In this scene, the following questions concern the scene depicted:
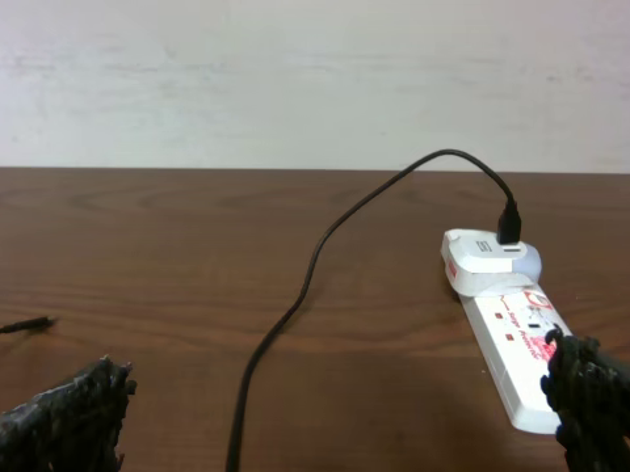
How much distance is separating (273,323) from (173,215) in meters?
0.227

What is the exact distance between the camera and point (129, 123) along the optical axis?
1.934 ft

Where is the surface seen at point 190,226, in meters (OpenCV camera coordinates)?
(-0.140, -0.011, 0.485)

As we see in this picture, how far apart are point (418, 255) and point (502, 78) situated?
0.283 metres

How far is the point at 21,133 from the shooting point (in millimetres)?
603

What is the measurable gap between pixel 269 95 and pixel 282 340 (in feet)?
1.160

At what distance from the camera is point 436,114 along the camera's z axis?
567 mm

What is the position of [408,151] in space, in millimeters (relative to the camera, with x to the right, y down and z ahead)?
(132, -119, 595)

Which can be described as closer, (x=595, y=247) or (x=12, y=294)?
(x=12, y=294)

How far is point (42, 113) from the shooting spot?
587 mm

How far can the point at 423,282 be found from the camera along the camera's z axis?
1.291 feet

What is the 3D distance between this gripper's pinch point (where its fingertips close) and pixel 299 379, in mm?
216

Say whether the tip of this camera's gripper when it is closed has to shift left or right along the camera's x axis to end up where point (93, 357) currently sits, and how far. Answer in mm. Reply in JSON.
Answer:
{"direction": "left", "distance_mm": 166}

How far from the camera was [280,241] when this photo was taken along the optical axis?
17.83 inches

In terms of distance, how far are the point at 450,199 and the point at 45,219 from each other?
488 mm

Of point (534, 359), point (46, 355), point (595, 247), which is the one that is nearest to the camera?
point (534, 359)

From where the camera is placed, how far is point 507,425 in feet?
0.874

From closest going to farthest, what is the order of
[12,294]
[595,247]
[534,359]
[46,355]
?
1. [534,359]
2. [46,355]
3. [12,294]
4. [595,247]

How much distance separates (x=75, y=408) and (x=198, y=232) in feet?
1.318

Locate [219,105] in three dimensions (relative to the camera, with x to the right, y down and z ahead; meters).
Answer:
(-0.127, -0.175, 0.571)

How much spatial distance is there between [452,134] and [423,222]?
0.168m

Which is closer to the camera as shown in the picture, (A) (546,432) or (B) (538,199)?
(A) (546,432)

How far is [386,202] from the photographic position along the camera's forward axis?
0.529 meters

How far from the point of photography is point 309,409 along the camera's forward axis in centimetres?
27.9

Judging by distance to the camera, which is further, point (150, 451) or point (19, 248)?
point (19, 248)

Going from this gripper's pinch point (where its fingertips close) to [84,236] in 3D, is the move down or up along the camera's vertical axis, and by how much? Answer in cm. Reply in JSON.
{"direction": "up", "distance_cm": 3.4}

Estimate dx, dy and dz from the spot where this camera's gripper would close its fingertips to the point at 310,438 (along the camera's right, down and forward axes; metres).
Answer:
(-0.004, 0.090, 0.167)
